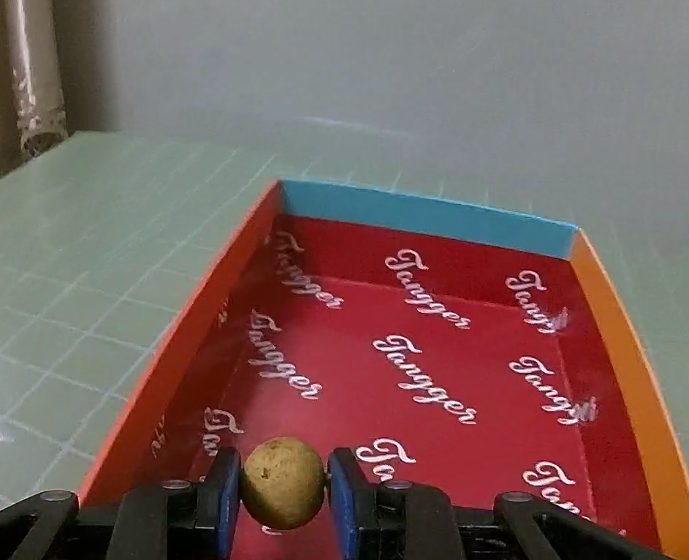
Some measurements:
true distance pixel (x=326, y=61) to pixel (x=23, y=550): 49 centimeters
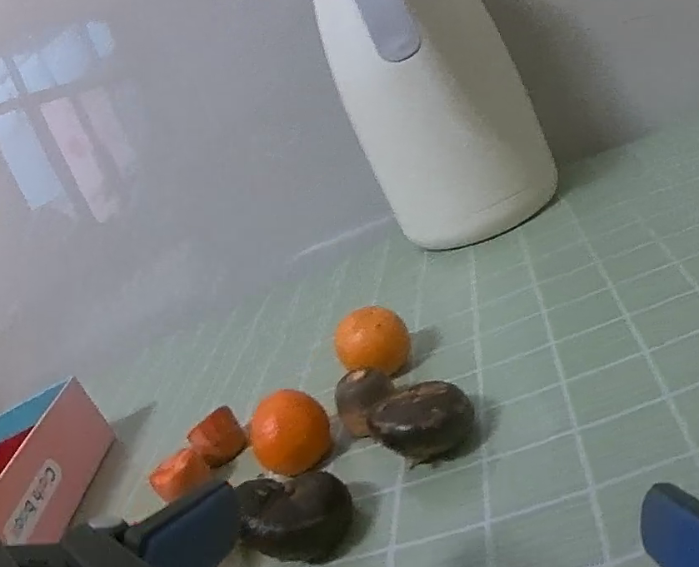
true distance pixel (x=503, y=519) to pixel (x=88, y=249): 58 centimeters
